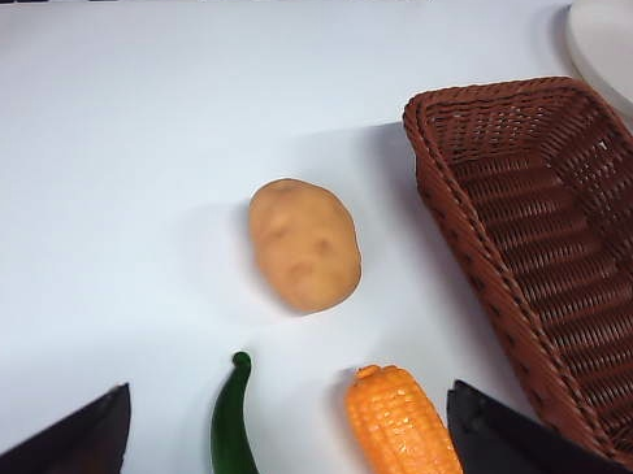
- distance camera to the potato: 34.6 centimetres
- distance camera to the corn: 30.2 centimetres
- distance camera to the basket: 44.9 centimetres
